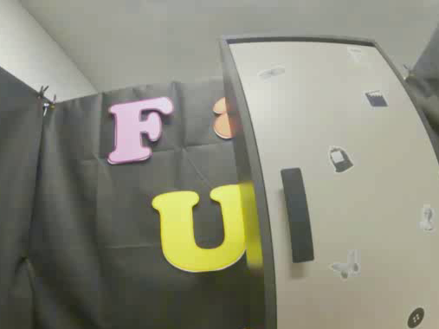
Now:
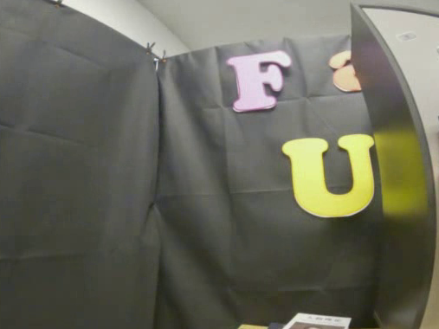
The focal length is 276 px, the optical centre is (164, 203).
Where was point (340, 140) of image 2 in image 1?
[213, 192]
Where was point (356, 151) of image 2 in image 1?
[228, 203]
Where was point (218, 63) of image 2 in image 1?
[101, 111]
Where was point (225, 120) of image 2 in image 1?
[99, 173]
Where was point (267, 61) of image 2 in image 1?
[148, 109]
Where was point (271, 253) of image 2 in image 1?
[140, 307]
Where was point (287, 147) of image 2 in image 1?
[156, 201]
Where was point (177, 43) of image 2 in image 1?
[81, 85]
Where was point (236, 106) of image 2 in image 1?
[111, 157]
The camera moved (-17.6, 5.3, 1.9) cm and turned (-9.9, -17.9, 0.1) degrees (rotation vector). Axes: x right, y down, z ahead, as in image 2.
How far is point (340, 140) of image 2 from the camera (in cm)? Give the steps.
In image 1: (213, 192)
Lens distortion: too large to triangulate
Depth by eye ≈ 85.2 cm
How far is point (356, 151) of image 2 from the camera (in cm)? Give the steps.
In image 1: (228, 203)
Lens distortion: too large to triangulate
Depth by eye ≈ 81.1 cm
